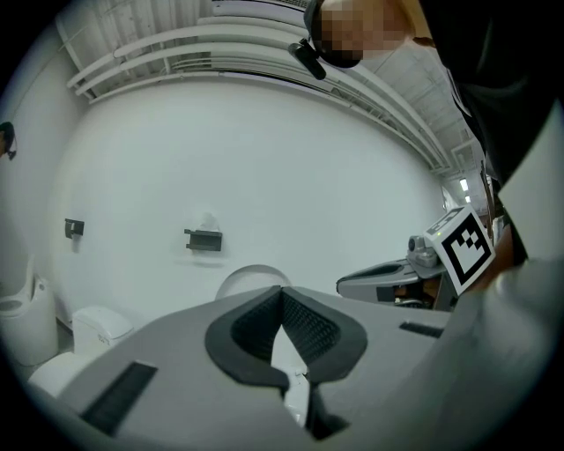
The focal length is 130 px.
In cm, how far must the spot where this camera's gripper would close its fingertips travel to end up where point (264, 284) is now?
47.9

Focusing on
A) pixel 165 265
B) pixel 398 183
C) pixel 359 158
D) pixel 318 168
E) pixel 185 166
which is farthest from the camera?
pixel 398 183

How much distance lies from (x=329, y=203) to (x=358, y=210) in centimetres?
28.6

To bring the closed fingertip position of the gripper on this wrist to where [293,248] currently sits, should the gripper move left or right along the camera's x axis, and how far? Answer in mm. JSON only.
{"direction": "right", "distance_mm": 71}

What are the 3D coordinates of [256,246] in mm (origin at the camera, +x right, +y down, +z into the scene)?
(-134, 128, 734)

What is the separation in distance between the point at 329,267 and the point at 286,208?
1.567ft

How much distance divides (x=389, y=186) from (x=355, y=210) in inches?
26.39

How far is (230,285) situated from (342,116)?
1.83m

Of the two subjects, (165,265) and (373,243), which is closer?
(165,265)

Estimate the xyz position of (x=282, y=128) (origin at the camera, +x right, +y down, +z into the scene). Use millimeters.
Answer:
(14, -757, 919)

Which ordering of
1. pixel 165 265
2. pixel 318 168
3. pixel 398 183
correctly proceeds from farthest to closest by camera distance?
pixel 398 183
pixel 318 168
pixel 165 265

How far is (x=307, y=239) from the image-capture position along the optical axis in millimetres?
816

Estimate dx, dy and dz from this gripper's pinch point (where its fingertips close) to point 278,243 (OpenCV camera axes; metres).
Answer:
(-0.023, 0.063, 0.656)

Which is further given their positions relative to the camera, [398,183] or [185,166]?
[398,183]

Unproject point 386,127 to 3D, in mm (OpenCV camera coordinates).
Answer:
(1486, -1358, 1323)

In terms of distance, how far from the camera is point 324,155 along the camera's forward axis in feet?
3.20

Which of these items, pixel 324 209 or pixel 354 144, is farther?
pixel 354 144

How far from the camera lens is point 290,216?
2.664 feet

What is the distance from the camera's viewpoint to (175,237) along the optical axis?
627 millimetres

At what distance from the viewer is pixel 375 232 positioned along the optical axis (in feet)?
3.26

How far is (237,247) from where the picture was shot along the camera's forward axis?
70.5 cm

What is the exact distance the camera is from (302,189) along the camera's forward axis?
34.02 inches

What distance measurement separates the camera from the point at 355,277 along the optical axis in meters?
0.17

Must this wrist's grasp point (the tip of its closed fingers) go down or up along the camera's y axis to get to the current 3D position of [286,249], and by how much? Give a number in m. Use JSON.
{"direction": "down", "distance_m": 0.102}

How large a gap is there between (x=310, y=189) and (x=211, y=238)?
2.253ft

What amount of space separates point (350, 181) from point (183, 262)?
51.30 inches

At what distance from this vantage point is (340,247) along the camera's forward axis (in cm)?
87.1
